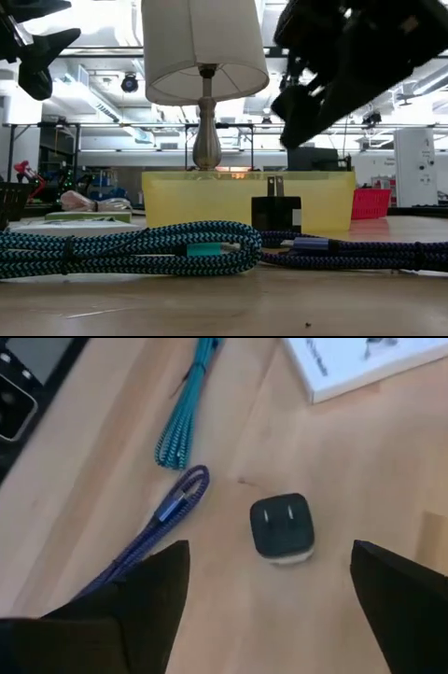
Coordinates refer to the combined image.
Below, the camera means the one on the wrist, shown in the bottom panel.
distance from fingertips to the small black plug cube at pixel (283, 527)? 5.1 centimetres.
